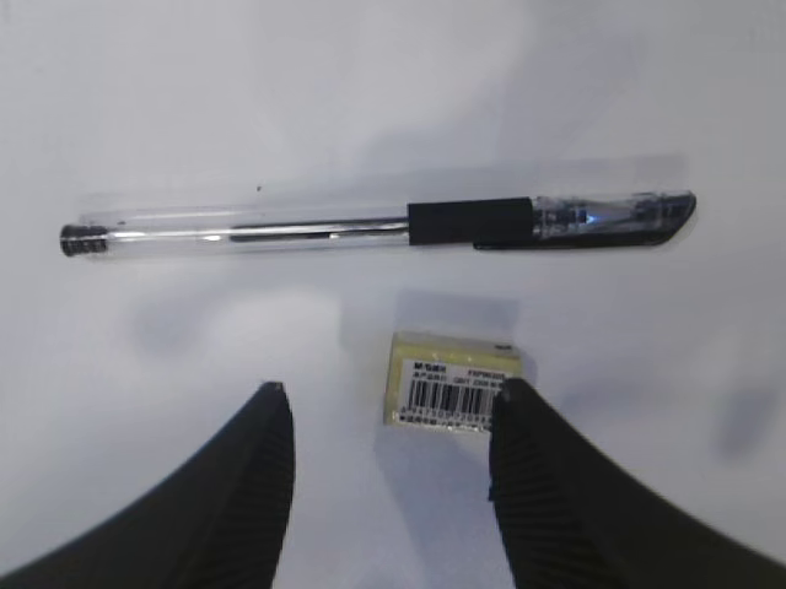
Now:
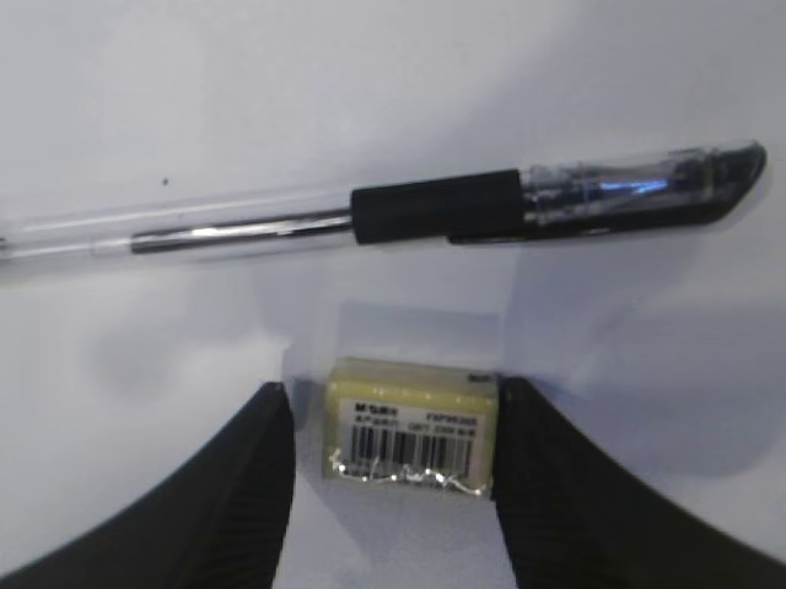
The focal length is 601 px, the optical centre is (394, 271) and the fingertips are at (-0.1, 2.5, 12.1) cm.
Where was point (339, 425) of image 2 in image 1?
[401, 380]
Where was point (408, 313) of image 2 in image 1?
[447, 299]
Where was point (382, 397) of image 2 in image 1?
[435, 358]
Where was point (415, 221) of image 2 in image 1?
[458, 228]
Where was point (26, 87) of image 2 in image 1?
[155, 102]
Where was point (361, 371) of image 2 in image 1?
[415, 340]
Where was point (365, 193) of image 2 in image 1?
[417, 207]
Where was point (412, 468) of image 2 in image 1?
[454, 413]
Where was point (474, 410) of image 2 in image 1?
[503, 368]
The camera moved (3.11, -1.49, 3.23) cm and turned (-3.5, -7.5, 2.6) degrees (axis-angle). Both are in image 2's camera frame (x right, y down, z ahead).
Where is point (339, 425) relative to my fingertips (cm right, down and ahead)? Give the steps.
In image 1: (401, 380)
Lens distortion: small
With the camera's turn undone = (401, 380) rotated by (3.5, 7.5, -2.6) degrees = (484, 341)
Parallax in x = 484 - 339 = 145 px
Pixels from centre = 484 - 394 = 90 px
Depth = (focal length * move right - pixels from centre * move ahead) / parallax = (601 * 3.11 - 90 * 3.23) / 145 = (1869.11 - 290.7) / 145 = 1578.41 / 145 = 10.9 cm
Right of the camera = (x - centre x) * depth / focal length = (339 - 394) * 10.9 / 601 = -1.0 cm
Down from the camera = (y - centre y) * depth / focal length = (425 - 271) * 10.9 / 601 = 2.8 cm
From the fingertips = (right, down, depth) - fingertips = (-1.0, 2.8, 10.9) - (-0.1, 2.5, 12.1) = (-0.9, 0.3, -1.2) cm
Would the fingertips close on that exact spot? yes
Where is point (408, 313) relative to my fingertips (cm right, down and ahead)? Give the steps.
In image 1: (447, 299)
Lens distortion: small
With the camera's turn undone = (447, 299) rotated by (3.5, 7.5, -2.6) degrees = (528, 258)
Parallax in x = 528 - 408 = 120 px
Pixels from centre = 528 - 394 = 134 px
Depth = (focal length * move right - pixels from centre * move ahead) / parallax = (601 * 3.11 - 134 * 3.23) / 120 = (1869.11 - 432.82) / 120 = 1436.29 / 120 = 12.0 cm
Right of the camera = (x - centre x) * depth / focal length = (408 - 394) * 12.0 / 601 = 0.3 cm
Down from the camera = (y - centre y) * depth / focal length = (313 - 271) * 12.0 / 601 = 0.8 cm
From the fingertips = (right, down, depth) - fingertips = (0.3, 0.8, 12.0) - (-0.1, 2.5, 12.1) = (0.4, -1.7, -0.1) cm
Would the fingertips close on that exact spot? maybe
